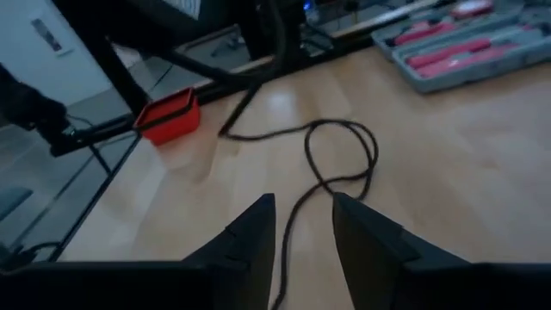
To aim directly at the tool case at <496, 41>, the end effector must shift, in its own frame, up.
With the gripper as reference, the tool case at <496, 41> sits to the right.
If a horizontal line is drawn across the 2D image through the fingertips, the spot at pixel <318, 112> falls above it.
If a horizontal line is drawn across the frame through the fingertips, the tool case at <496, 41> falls above it.
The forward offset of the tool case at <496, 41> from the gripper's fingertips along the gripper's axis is 30.6cm.
